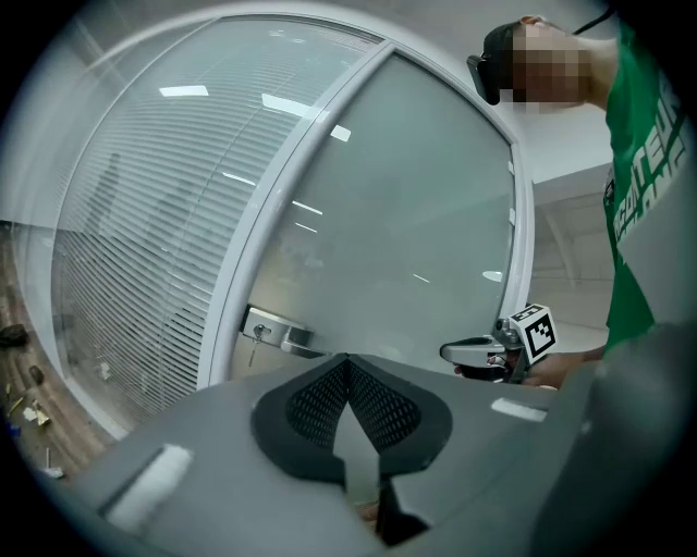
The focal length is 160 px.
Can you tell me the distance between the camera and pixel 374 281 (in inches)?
15.98

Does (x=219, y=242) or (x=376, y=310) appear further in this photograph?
(x=376, y=310)

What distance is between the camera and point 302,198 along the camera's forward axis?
0.357m

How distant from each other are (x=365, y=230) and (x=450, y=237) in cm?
28.4

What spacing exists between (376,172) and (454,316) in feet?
1.639

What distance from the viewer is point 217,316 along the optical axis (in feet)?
0.930

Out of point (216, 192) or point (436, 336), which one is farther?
point (436, 336)

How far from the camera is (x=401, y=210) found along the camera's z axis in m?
0.417

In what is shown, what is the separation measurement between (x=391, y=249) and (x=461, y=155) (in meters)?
0.514

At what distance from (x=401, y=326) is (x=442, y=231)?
12.27 inches

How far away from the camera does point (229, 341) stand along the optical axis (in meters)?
0.300

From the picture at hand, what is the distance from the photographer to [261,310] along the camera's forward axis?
34.4 centimetres

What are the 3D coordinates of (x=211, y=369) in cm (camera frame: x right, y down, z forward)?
(-31.4, 21.7, 28.2)

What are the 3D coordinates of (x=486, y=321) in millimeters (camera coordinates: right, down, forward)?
(538, 182, 521)

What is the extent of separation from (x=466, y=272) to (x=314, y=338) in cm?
51.6

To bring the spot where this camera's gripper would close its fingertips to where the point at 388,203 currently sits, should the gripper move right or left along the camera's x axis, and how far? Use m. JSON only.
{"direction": "right", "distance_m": 0.096}

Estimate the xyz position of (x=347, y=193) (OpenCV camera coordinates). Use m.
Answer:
(-0.002, -0.204, 0.382)

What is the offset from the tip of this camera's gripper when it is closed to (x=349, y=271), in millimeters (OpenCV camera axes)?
(-7, -63, 281)

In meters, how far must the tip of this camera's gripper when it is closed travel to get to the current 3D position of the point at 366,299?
0.295

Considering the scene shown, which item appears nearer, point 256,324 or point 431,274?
point 256,324

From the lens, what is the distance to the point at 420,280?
43.8 centimetres

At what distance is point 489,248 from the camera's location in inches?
20.15

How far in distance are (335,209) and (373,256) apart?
14.5 centimetres

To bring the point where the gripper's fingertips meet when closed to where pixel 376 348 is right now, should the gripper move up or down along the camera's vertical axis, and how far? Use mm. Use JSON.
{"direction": "down", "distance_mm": 143}

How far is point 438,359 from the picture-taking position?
1.538 ft
